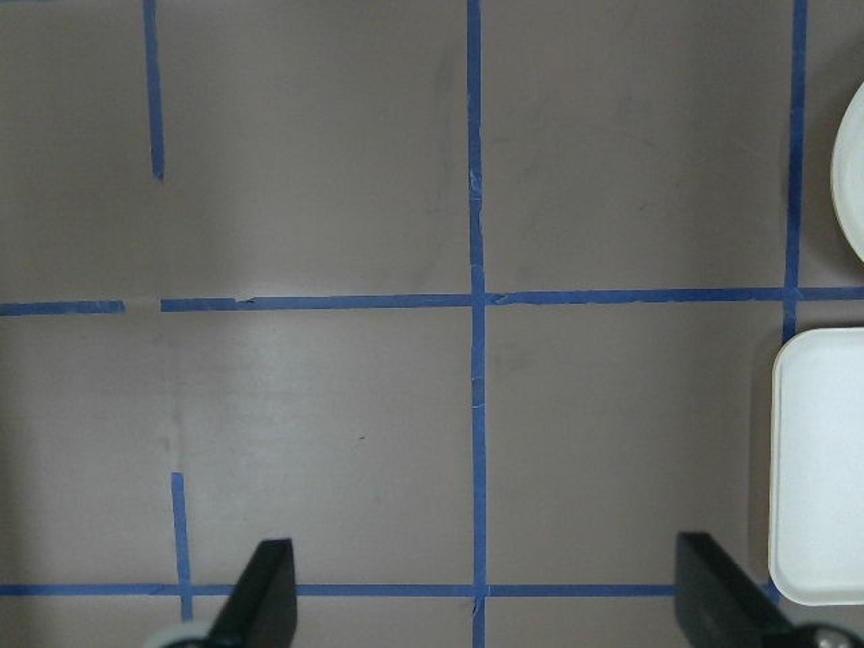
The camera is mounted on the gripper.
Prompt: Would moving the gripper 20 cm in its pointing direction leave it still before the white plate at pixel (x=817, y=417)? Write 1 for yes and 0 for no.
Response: 1

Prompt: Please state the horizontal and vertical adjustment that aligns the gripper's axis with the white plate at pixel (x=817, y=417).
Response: right by 28.3 cm; down by 5.1 cm

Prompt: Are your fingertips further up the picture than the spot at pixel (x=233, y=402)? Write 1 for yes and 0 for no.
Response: 0

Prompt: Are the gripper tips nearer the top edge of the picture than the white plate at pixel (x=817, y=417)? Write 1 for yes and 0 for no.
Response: 0

